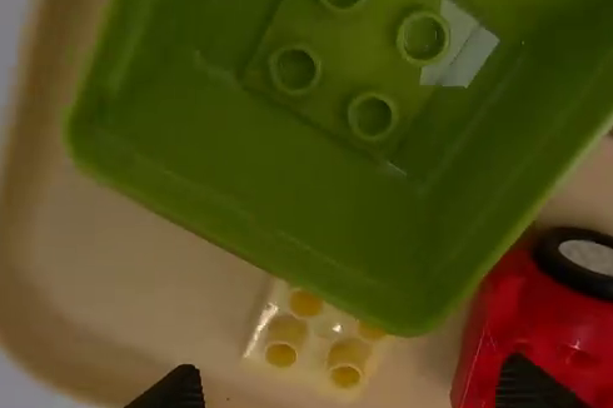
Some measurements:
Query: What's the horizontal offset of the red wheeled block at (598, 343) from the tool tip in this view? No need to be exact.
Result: Close to 2 inches right.
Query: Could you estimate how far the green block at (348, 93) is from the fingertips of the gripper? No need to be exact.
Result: 2 inches away.
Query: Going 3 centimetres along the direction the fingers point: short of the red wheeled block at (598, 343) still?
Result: no
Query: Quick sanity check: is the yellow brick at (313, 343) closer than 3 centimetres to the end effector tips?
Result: no
